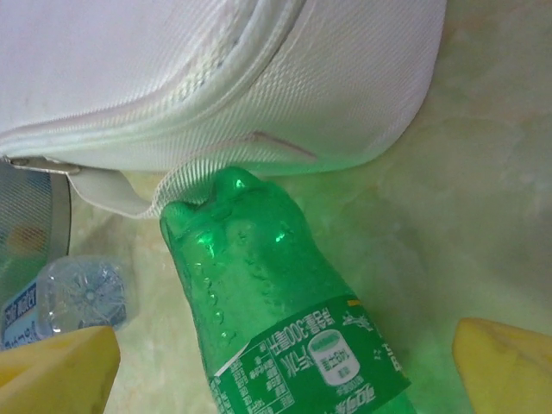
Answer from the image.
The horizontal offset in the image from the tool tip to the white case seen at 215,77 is 1.5 cm to the left.
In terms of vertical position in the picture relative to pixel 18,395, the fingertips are further up.
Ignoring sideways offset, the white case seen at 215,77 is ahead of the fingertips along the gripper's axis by 0.6 cm.
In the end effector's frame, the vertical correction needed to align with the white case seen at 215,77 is 6.7 cm up.
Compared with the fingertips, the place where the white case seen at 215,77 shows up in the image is higher.
